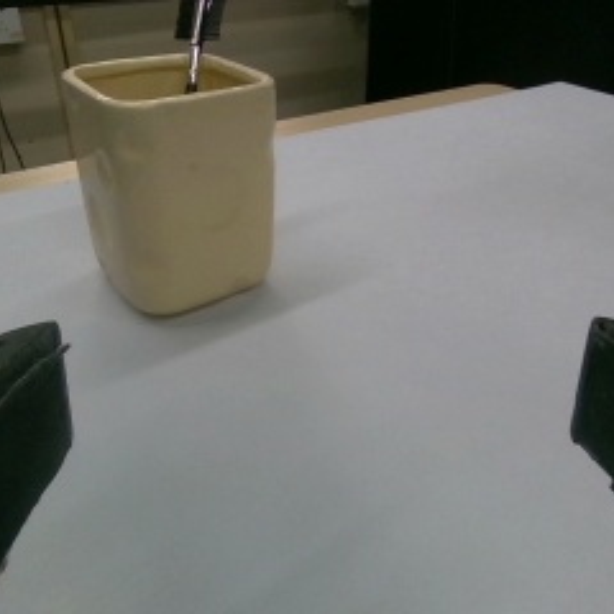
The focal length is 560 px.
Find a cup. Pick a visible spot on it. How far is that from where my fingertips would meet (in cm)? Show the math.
Where the fingertips would meet: at (314, 343), depth ≈ 11.4 cm
Cup: at (170, 180), depth ≈ 23.8 cm
Ahead = object depth - fingertip depth = 23.8 - 11.4 = 12.4 cm
Right of the fingertips ≈ -5.1 cm
Down from the fingertips ≈ -6.2 cm
Total distance = sqrt(ahead^2 + right^2 + down^2) = sqrt(12.4^2 + (-5.1)^2 + (-6.2)^2) = 14.8 cm
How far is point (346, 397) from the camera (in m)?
0.242
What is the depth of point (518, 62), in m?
1.300
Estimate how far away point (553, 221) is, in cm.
38.0
